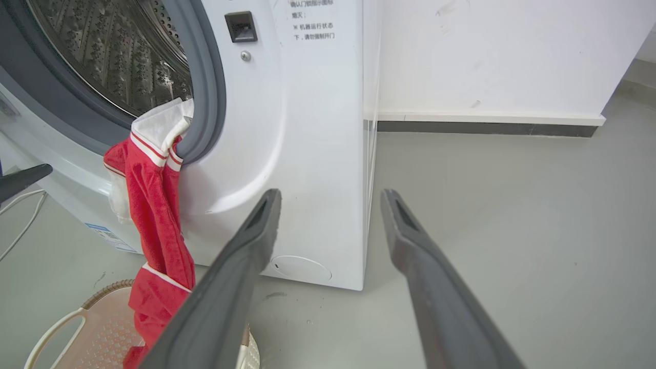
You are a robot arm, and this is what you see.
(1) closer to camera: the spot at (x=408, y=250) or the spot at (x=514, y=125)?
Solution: spot at (x=408, y=250)
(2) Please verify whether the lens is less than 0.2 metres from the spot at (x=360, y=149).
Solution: no
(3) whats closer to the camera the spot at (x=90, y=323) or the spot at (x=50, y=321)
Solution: spot at (x=90, y=323)
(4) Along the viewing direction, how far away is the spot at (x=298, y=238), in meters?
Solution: 0.392
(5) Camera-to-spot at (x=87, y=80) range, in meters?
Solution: 0.397
